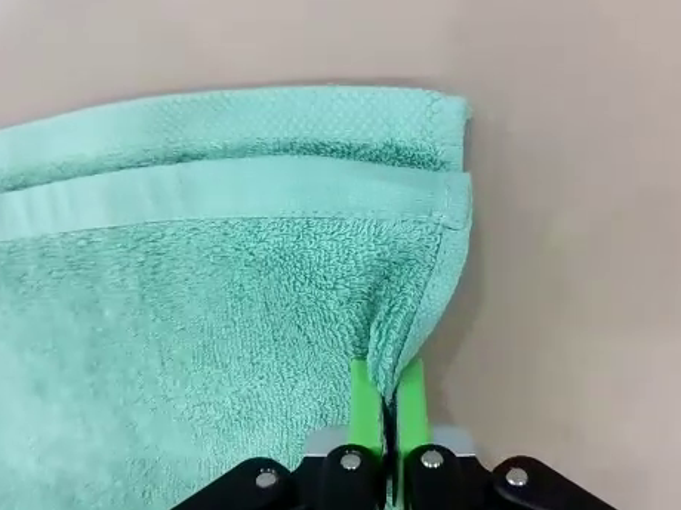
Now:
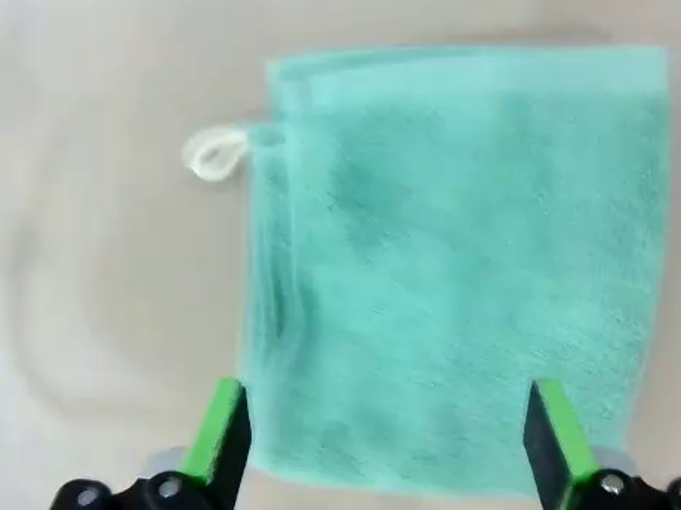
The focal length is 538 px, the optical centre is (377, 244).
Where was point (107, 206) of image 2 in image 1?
out of view
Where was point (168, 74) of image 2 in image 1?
out of view
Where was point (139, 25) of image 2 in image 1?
out of view
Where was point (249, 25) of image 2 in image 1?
out of view
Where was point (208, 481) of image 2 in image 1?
on the gripper
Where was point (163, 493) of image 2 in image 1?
on the gripper
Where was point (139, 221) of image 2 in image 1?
out of view
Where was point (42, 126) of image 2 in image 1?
out of view
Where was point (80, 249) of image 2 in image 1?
out of view
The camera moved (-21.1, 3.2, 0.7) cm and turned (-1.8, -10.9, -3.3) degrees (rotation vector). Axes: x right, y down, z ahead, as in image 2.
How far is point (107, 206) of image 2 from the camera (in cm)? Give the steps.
Match in image 1: out of view, so can't triangulate
Estimated depth ~ 28.2 cm
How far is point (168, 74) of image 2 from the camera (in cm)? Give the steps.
Match in image 1: out of view, so can't triangulate
Estimated depth ~ 25.4 cm
